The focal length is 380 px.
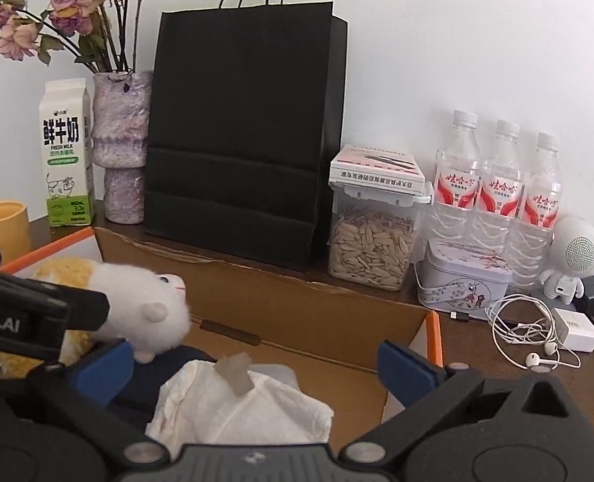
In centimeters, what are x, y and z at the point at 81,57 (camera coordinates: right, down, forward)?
(-32.1, -28.8, 45.9)

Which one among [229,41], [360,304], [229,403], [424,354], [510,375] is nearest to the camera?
[229,403]

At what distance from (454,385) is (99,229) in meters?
0.35

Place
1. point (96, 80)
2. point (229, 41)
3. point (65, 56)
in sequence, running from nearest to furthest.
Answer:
point (229, 41) < point (96, 80) < point (65, 56)

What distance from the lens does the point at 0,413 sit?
5.1cm

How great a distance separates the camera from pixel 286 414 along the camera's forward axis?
0.14 metres

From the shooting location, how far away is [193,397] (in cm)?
17.0

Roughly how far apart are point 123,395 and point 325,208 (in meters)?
0.34

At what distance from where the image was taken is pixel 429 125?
47.7 centimetres

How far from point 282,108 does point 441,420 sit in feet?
1.32

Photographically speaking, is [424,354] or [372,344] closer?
[424,354]

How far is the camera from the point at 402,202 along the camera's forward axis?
0.39 m

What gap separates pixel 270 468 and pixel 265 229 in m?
0.42

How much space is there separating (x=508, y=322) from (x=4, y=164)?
1139 mm

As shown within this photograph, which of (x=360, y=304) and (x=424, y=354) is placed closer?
(x=424, y=354)

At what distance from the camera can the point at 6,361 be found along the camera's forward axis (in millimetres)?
168

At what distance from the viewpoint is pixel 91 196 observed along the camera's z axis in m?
0.55

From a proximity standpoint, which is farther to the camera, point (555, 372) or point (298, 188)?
point (298, 188)

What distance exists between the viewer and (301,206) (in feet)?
1.47

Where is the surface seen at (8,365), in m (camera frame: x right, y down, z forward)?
(-0.170, 0.074, 0.168)

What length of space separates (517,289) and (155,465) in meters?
0.52

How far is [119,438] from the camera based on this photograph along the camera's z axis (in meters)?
0.06

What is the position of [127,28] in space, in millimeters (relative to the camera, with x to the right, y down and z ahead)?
(-280, -371, 527)
